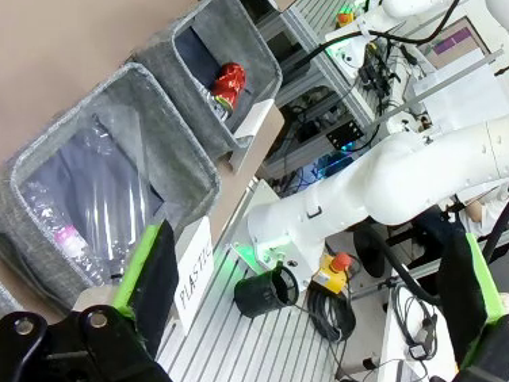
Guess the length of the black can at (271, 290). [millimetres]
around 125 mm
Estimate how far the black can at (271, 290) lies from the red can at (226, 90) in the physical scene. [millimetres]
around 384 mm
